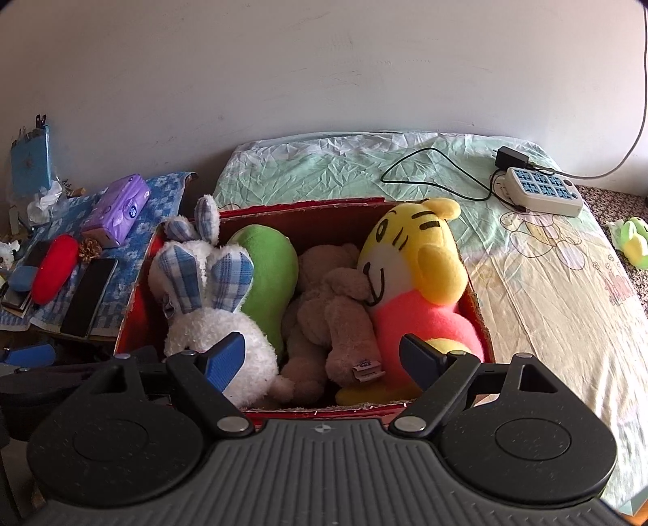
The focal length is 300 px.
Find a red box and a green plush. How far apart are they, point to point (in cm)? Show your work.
Red box: at (478, 320), depth: about 20.1 cm
Green plush: at (271, 263), depth: about 25.8 cm
Offset in the image plane: about 16.5 cm
Depth offset = 25.8 - 20.1 = 5.7 cm
Straight-line distance = sqrt(offset in the image plane^2 + depth offset^2) = sqrt(16.5^2 + 5.7^2) = 17.5 cm
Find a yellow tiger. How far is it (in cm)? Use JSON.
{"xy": [413, 259], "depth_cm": 21.7}
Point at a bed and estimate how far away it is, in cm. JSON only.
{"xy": [547, 291], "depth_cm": 35.3}
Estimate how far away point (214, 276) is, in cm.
18.0
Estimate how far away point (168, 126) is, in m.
0.61
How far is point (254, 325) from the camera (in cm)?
20.8
